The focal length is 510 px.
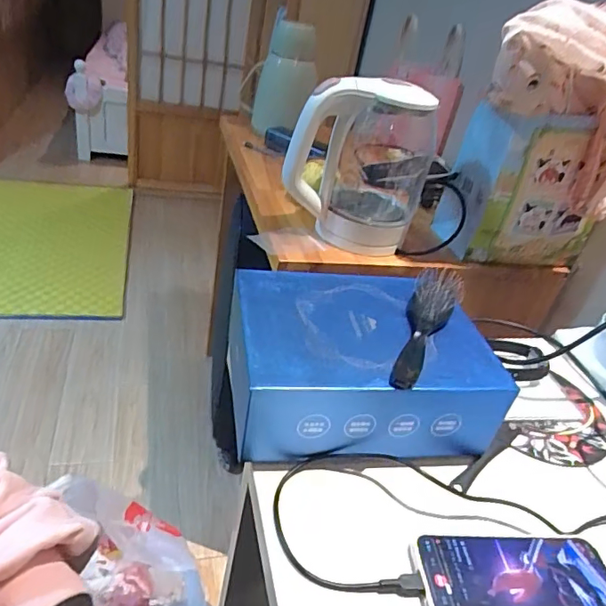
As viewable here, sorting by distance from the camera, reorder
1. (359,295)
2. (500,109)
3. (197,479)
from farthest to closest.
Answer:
(197,479) > (500,109) > (359,295)

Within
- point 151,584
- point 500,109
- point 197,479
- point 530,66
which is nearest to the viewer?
point 530,66

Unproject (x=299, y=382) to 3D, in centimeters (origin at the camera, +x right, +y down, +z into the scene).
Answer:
(-0.3, 6.0, 38.6)

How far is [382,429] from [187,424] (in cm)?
117.2

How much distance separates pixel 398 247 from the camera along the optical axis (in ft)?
2.574

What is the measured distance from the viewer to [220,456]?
1.366 meters

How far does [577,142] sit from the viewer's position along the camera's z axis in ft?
2.352

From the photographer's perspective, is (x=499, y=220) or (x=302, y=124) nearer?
(x=302, y=124)

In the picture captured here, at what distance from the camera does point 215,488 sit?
4.348ft

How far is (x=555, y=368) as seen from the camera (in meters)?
0.609

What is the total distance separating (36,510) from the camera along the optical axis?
318 millimetres

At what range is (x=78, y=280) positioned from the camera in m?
1.937

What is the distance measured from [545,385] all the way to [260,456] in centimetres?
35.0

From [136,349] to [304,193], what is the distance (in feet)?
4.031

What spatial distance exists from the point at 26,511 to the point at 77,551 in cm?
4.2

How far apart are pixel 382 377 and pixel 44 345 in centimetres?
159.7

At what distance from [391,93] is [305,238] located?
0.233 meters

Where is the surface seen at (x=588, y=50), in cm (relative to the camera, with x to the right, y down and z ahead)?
(35.1, -31.0, 62.4)

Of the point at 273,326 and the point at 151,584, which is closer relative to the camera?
the point at 273,326

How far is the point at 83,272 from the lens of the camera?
6.525 feet

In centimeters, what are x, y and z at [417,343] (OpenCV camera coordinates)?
(9.9, 3.5, 43.8)

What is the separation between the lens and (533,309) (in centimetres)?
84.1
